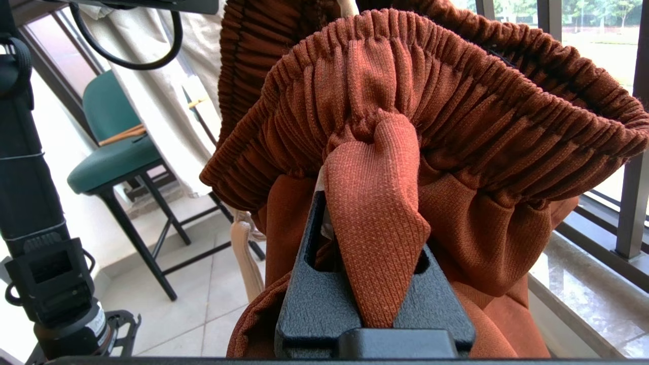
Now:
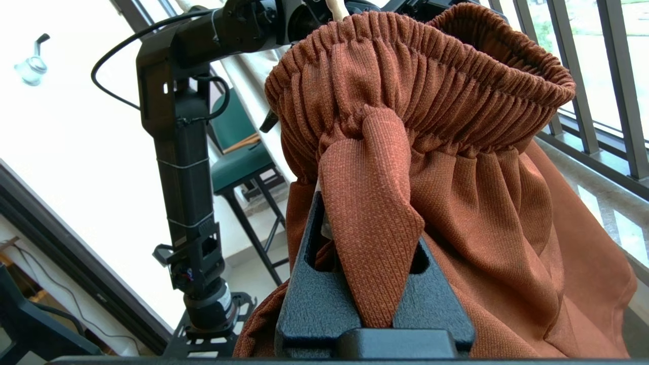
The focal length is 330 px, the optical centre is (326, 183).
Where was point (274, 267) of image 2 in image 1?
[164, 276]
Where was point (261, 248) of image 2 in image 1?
[148, 254]
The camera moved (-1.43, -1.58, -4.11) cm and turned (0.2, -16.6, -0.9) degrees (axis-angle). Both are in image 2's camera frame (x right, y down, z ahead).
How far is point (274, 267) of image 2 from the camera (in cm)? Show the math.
Match in image 1: (164, 276)
Lens distortion: small
With the camera's turn undone = (164, 276) rotated by (-0.2, 16.6, 0.9) degrees = (269, 267)
Disparity in x = 269 - 274 = -5 px, too small to triangulate
Estimated depth ≈ 162.5 cm
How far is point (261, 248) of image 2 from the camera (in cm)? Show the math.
Match in image 1: (148, 254)
Lens distortion: small
With the camera's turn undone = (148, 254) rotated by (-0.2, 16.6, 0.9) degrees = (256, 246)
Disparity in x = 256 - 261 = -5 px, too small to triangulate
Estimated depth ≈ 154.3 cm
